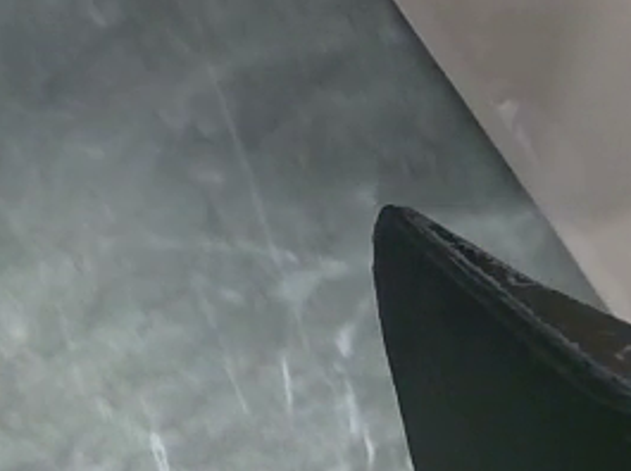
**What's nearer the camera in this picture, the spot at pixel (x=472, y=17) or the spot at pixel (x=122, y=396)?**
the spot at pixel (x=472, y=17)

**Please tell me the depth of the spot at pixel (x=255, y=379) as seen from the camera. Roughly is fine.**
approx. 19 cm

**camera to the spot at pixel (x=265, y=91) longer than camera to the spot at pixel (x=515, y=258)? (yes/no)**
no

